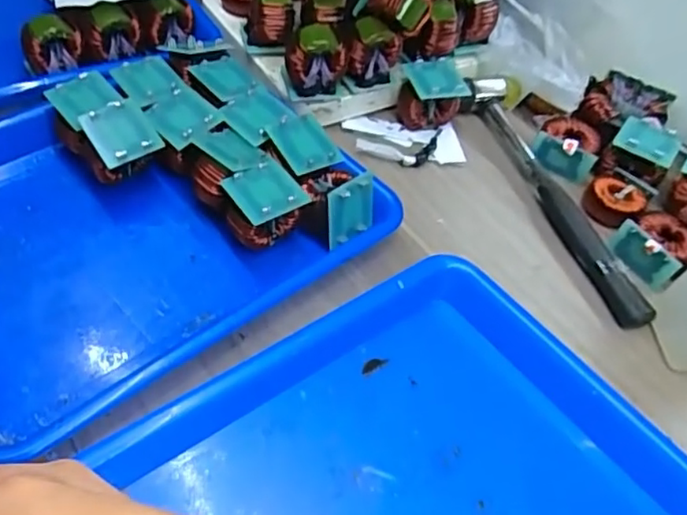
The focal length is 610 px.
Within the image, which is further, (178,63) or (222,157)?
(178,63)

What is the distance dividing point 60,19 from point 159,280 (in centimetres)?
25.3

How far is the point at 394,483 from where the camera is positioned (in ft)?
1.138

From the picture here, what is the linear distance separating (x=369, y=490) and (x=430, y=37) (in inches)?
15.42

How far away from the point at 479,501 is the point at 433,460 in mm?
33

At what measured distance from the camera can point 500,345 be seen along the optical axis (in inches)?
16.58

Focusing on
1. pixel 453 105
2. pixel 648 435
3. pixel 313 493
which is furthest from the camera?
pixel 453 105

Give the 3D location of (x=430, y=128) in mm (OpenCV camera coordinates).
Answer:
(72, -113, 579)

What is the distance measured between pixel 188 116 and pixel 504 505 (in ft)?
1.110

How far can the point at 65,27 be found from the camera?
0.494 m

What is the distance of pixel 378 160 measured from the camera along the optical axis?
0.532 meters

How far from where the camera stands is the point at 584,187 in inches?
22.04

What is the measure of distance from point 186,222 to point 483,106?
314 millimetres

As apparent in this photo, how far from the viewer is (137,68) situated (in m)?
0.478

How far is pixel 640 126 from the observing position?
0.559 meters

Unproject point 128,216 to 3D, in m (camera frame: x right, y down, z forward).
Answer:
(-0.160, -0.030, 0.435)

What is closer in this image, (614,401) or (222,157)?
(614,401)

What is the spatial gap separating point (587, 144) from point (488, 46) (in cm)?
13.3

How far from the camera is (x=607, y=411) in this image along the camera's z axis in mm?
384

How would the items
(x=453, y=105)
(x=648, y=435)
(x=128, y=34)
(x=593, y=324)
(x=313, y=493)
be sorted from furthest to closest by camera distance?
(x=453, y=105) → (x=128, y=34) → (x=593, y=324) → (x=648, y=435) → (x=313, y=493)

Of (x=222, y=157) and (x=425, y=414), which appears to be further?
(x=222, y=157)

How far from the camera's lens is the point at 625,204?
0.530 m

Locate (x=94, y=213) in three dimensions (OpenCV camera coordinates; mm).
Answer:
(-184, -32, 428)
